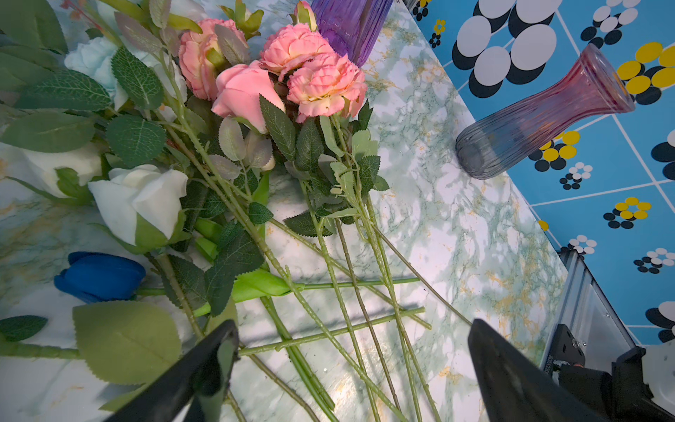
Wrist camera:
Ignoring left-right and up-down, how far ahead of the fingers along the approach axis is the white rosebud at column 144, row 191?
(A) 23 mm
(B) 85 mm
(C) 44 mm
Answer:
(B)
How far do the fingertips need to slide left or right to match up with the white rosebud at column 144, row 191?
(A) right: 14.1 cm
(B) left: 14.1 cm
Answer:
(B)
